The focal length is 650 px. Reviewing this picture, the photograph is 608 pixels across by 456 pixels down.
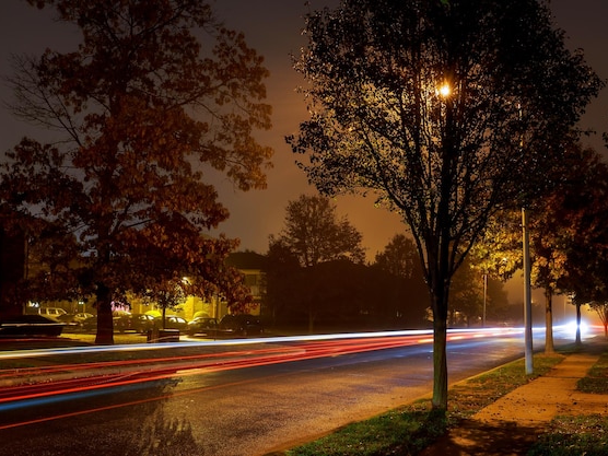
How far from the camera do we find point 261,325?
50525 millimetres

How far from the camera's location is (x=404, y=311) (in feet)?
253

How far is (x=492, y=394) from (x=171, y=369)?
1033 centimetres

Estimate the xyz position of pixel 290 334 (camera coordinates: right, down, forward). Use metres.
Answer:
(-1.13, 8.76, 53.52)

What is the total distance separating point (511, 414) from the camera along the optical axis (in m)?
11.9

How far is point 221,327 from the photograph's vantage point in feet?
165

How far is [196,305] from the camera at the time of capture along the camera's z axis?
248 ft

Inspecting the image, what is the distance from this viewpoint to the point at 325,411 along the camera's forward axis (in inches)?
514

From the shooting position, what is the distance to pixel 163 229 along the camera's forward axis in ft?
70.9

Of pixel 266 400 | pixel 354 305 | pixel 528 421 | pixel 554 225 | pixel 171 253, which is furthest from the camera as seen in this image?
pixel 354 305

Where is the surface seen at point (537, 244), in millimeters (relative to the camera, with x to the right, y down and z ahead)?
(9992, 702, 27569)

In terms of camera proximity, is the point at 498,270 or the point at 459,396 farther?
the point at 498,270

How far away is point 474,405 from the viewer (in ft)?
43.6

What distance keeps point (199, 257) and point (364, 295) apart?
44.6 m

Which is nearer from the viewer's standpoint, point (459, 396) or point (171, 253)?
point (459, 396)

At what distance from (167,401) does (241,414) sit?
215 centimetres

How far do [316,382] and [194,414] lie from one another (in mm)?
6478

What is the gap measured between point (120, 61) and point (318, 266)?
39233 mm

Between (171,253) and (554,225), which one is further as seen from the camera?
(554,225)

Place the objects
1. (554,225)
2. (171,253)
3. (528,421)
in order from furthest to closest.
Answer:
(554,225) > (171,253) > (528,421)

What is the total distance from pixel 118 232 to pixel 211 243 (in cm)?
320

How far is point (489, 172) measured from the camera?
12361 millimetres

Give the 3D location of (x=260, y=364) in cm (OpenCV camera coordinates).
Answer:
(-154, 487, 2309)
